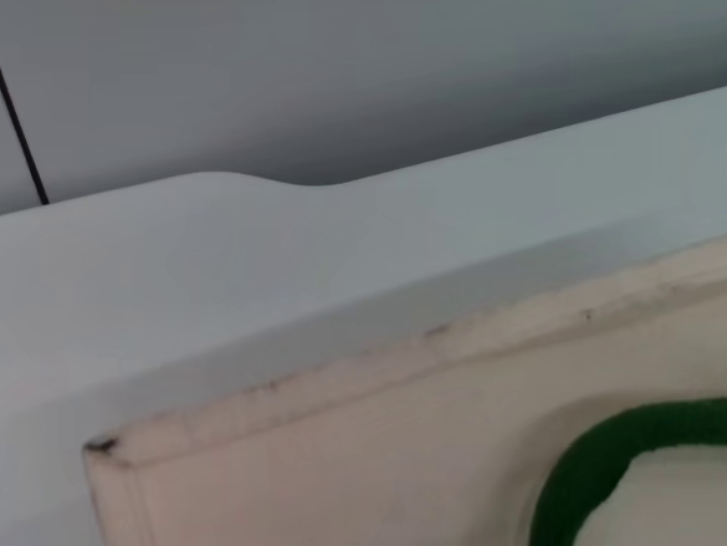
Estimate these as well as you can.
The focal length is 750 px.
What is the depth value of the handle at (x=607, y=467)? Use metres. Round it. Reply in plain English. In camera coordinates, the handle at (x=607, y=467) has a depth of 0.22 m.
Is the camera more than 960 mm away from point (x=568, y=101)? Nope
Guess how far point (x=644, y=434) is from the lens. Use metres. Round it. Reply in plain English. Point (x=644, y=434) is at a depth of 0.22 m.
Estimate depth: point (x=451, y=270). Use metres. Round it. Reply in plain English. The camera is separated from point (x=451, y=270) by 0.30 m.
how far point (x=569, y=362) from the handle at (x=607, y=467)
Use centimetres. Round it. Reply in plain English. The direct distance between point (x=569, y=362) and the handle at (x=607, y=467) works out to 3 cm.
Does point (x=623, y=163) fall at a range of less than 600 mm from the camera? Yep
